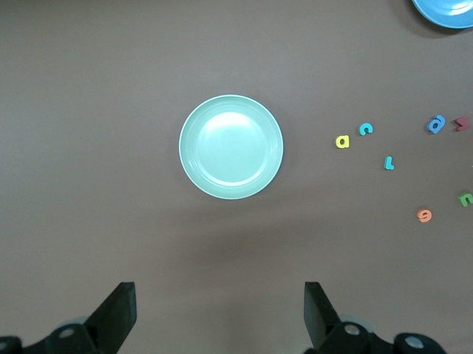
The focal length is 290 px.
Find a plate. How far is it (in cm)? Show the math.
Position in the image: (230, 140)
Edge pixels: (230, 94), (230, 198)
Size in the image = 198 - 94 = 104 px
Actual size ≈ 19.7 cm
Depth = focal length * actual size / size in the image = 290 * 19.7 / 104 = 54.9 cm
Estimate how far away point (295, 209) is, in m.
0.586
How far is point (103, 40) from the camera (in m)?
0.539
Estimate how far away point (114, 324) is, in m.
0.124
